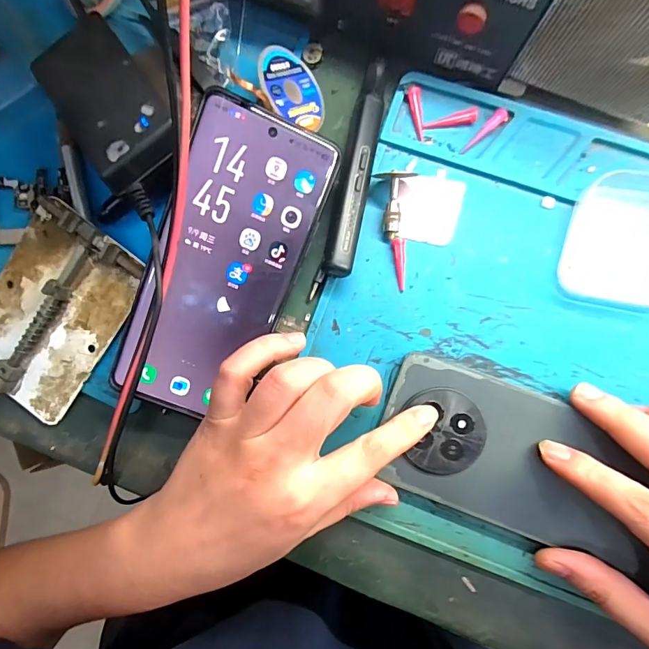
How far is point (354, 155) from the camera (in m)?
0.222
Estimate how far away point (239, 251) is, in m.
0.223
